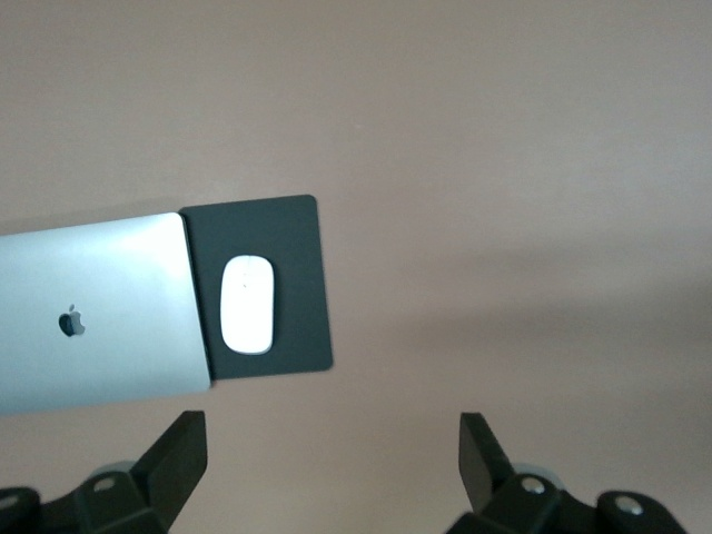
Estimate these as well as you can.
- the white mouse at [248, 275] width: 5.8 centimeters.
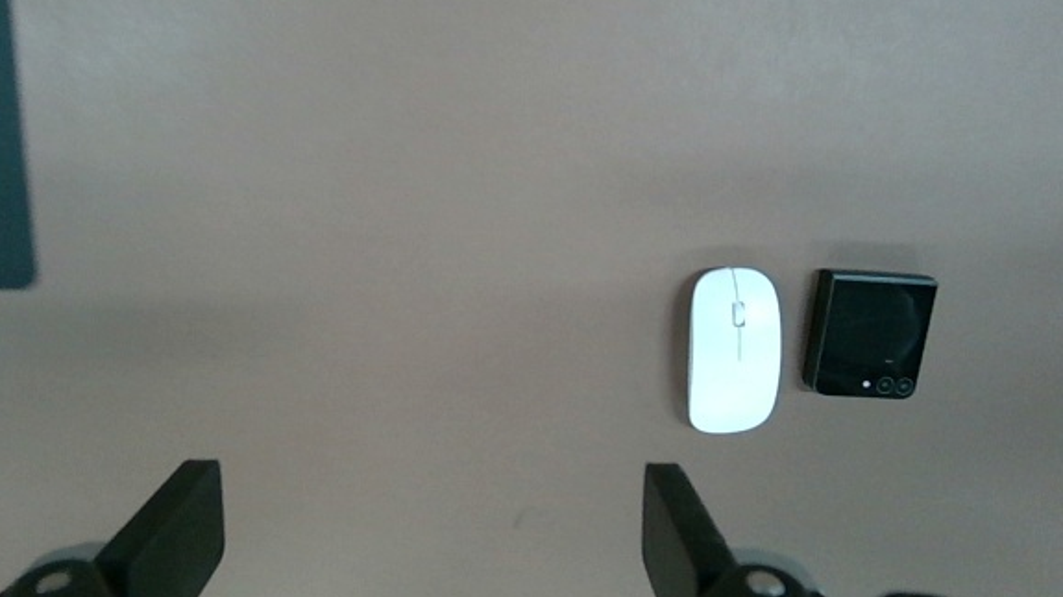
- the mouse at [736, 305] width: 5.8 centimeters.
